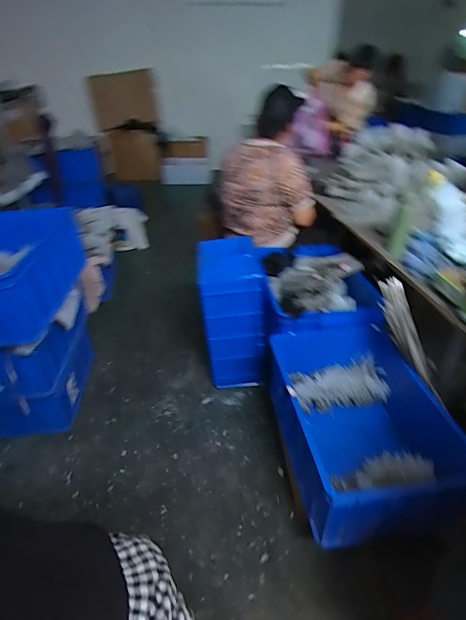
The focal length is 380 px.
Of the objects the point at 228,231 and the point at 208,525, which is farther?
the point at 228,231

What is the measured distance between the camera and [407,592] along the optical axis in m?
0.977

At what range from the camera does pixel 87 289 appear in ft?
6.610

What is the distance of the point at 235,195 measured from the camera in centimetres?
164.0

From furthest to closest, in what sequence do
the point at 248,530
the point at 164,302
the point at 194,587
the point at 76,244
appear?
the point at 164,302 > the point at 76,244 > the point at 248,530 > the point at 194,587

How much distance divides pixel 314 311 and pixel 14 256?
103.7 centimetres

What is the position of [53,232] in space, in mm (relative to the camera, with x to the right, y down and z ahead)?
(-591, -254, 1240)

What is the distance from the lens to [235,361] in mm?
1606

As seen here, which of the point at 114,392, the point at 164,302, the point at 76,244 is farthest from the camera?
the point at 164,302

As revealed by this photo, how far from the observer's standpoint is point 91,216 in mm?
2017

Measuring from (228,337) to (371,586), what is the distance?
0.896 metres

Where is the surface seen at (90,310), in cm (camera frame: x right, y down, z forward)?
(-78.0, 0.5, 207.2)

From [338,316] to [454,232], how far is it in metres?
0.471

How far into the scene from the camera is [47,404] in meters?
1.309

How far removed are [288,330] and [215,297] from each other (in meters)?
0.324

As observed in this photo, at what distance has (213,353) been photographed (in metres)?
1.580

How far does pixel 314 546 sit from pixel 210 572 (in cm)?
31.4

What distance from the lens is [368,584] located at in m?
1.019

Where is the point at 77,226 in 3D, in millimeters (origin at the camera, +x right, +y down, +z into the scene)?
(-778, -420, 1885)

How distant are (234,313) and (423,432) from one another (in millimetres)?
741

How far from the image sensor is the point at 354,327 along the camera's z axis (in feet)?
4.244

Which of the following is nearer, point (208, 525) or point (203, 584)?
point (203, 584)

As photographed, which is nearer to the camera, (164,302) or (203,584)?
(203,584)
